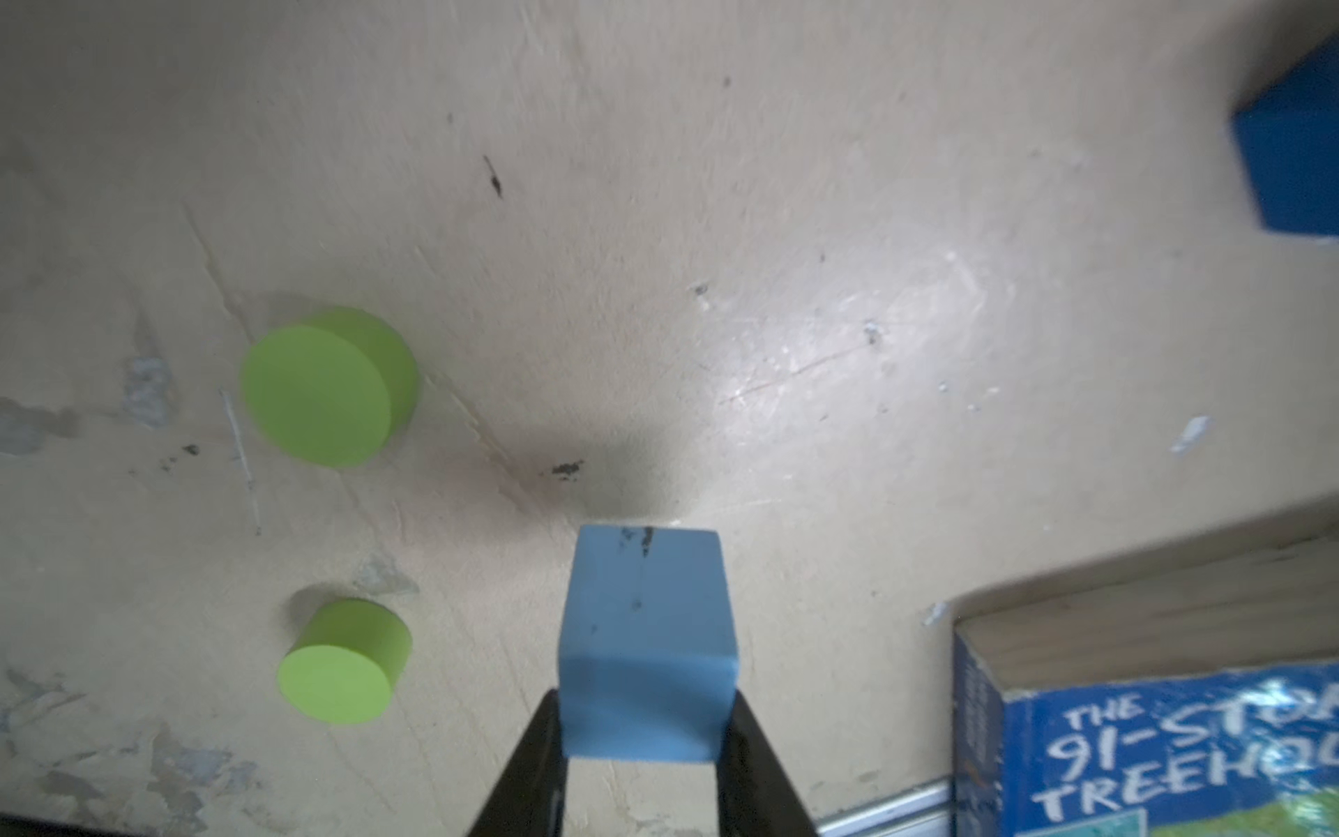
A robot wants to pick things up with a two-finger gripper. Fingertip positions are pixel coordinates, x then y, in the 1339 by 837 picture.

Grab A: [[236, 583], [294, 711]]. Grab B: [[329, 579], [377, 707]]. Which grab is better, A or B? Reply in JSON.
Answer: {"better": "B", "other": "misses"}

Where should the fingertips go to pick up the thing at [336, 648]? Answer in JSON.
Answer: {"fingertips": [[267, 609], [437, 682]]}

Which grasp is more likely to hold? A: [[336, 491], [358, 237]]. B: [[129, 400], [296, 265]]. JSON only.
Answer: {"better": "A", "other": "slips"}

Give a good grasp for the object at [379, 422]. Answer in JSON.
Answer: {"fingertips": [[257, 273], [424, 468]]}

